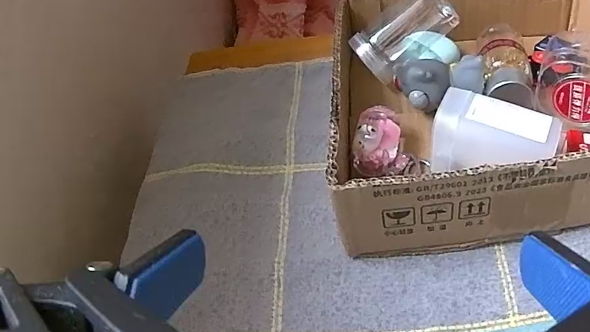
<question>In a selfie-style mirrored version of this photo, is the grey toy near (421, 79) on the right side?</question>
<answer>No</answer>
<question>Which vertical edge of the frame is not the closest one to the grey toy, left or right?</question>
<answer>Left</answer>
